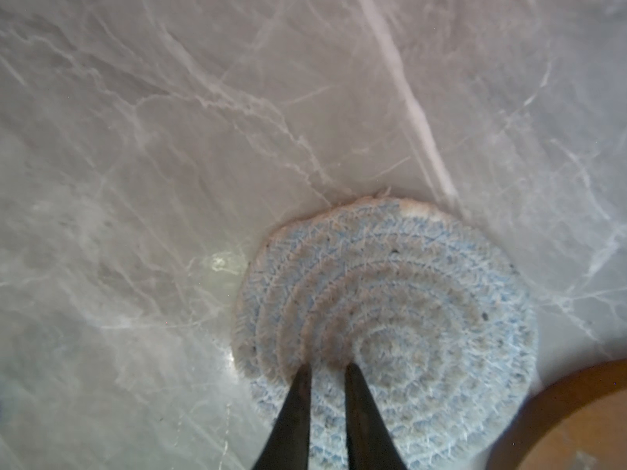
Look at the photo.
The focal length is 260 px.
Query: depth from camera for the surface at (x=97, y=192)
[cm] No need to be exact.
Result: roughly 10 cm
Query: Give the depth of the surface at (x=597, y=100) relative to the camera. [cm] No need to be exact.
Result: roughly 8 cm
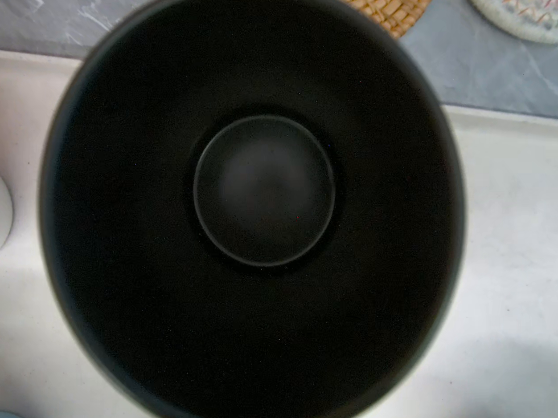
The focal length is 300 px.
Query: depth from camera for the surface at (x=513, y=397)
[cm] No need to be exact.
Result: roughly 17 cm
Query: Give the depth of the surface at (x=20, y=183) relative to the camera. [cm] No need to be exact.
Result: roughly 15 cm
